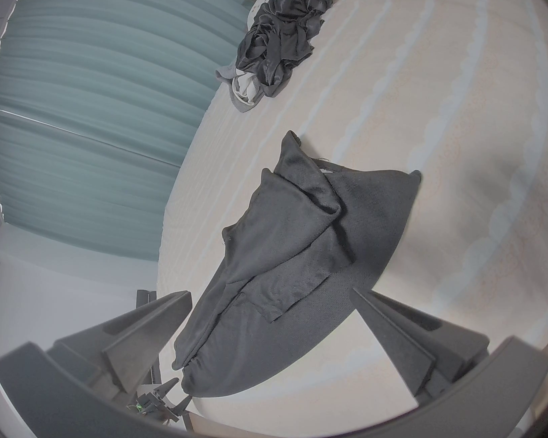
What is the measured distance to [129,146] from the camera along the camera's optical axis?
1.190 metres

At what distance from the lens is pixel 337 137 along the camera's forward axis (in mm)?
176

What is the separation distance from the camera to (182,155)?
1.470m

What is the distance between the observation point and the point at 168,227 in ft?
3.212

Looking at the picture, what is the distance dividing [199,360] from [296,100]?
55.1 cm

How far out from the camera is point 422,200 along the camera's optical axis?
0.105 metres

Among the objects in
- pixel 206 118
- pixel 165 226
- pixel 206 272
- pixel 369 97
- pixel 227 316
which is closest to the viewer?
pixel 369 97

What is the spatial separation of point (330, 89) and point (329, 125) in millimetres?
63

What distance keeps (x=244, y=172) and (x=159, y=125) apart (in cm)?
145.8

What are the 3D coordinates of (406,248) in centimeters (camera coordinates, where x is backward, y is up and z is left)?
(-10.9, -2.2, -9.7)

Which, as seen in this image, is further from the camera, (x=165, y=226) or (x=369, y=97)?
(x=165, y=226)

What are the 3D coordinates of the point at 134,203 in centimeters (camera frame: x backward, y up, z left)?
(-157.6, 14.4, 153.4)

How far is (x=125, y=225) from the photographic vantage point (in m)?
1.686

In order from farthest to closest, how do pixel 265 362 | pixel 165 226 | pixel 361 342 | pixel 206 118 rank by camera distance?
pixel 165 226, pixel 206 118, pixel 265 362, pixel 361 342

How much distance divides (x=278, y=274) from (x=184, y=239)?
0.527 meters

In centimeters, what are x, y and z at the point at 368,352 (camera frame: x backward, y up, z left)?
(-10.9, -10.5, -7.4)

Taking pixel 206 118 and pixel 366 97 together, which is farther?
pixel 206 118

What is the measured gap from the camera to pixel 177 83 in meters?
1.025

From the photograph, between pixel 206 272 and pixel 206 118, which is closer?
pixel 206 272

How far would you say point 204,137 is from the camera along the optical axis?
29.85 inches

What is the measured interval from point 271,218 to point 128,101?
5.471ft

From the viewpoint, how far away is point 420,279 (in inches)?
3.82

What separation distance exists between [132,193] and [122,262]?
117.6cm
